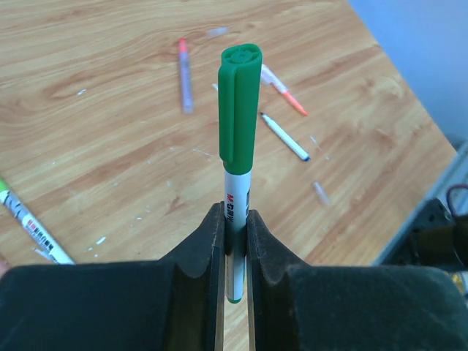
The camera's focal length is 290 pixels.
Prompt: Give me the width of the green cap near <239, 72>, please.
Response: 11 millimeters

Prompt: How big is the green cap near <239, 72> along its longest side?
A: 415 millimeters B: 193 millimeters C: 42 millimeters D: 89 millimeters
Response: C: 42 millimeters

Prompt: What is the depth value of the green cap near <239, 72>?
A: 321 millimeters B: 655 millimeters C: 157 millimeters D: 77 millimeters
Response: D: 77 millimeters

